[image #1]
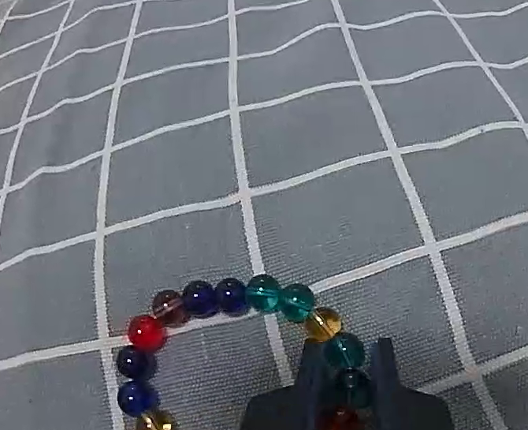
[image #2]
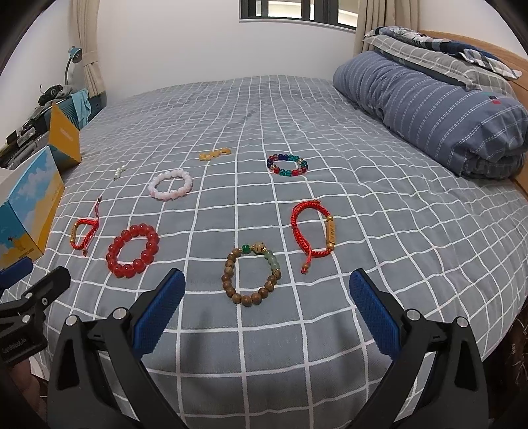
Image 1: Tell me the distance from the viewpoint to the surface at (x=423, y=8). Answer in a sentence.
The camera is separated from the surface at (x=423, y=8) by 7.8 inches.
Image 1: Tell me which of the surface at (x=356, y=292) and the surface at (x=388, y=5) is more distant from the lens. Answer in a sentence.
Comparing how far the surface at (x=356, y=292) and the surface at (x=388, y=5) are from the camera, the farther is the surface at (x=388, y=5).
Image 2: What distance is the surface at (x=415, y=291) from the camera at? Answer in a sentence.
The distance from the camera to the surface at (x=415, y=291) is 6.1 inches.
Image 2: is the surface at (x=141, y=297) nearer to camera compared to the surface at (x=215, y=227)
yes
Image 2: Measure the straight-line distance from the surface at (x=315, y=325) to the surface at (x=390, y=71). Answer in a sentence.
The segment joining the surface at (x=315, y=325) and the surface at (x=390, y=71) has a length of 30.7 inches.
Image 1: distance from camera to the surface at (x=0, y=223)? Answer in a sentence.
The surface at (x=0, y=223) has a depth from the camera of 6.6 inches.
